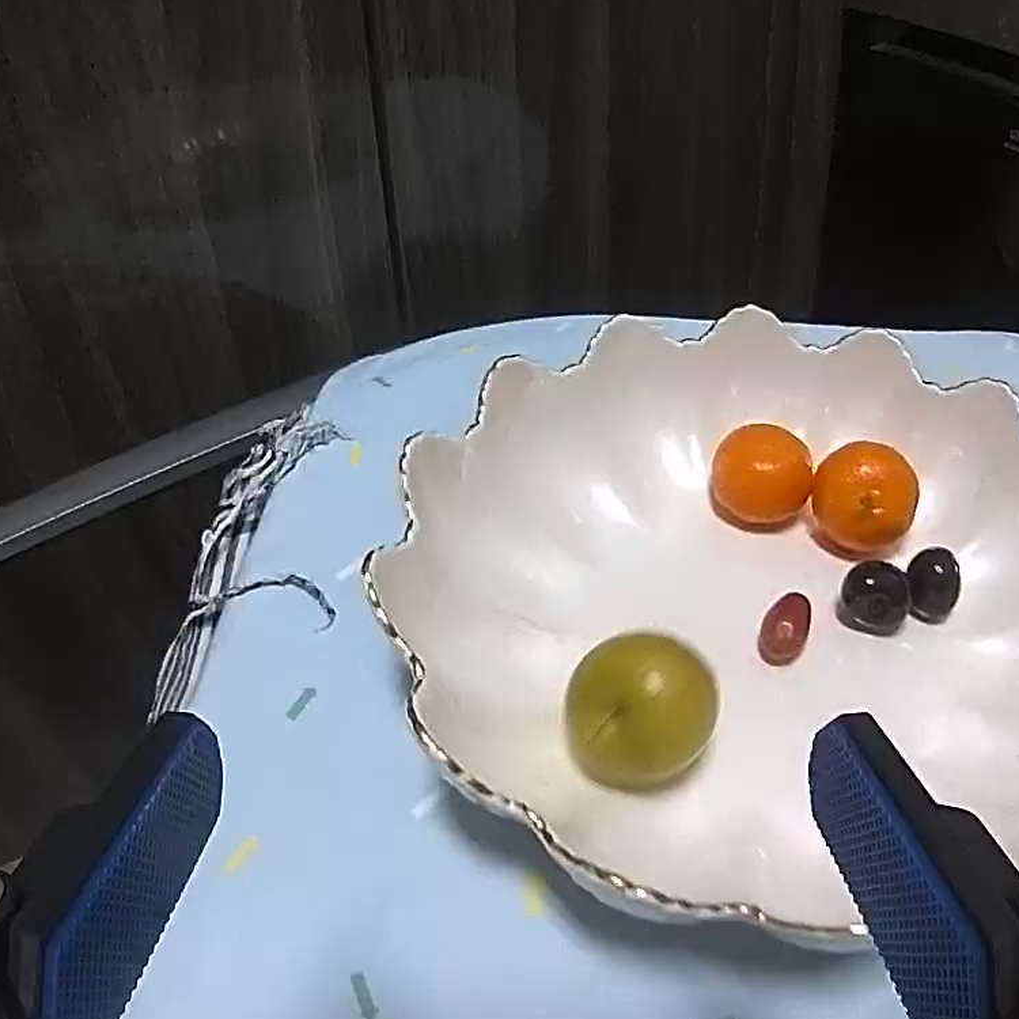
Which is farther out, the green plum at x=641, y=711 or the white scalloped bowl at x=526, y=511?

The white scalloped bowl.

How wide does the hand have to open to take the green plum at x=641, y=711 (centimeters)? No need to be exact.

~5 cm.

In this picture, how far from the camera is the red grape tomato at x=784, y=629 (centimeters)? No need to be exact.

~29 cm.

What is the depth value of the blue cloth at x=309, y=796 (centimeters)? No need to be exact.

~27 cm.

